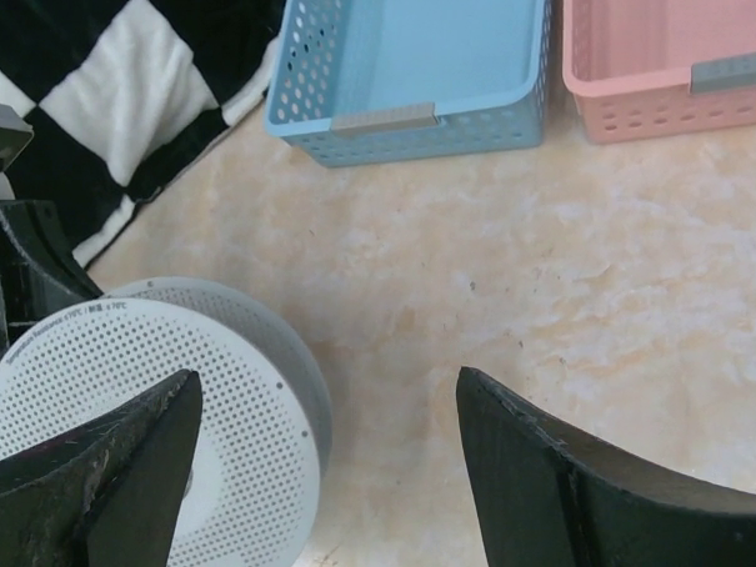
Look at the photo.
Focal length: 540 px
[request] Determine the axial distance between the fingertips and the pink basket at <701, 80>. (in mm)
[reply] approx. 193 mm
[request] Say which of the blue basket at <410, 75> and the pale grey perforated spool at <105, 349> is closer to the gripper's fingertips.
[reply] the pale grey perforated spool
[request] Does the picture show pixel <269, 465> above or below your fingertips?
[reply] below
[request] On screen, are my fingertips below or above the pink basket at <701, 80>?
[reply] below
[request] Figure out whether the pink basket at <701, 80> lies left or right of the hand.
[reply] right
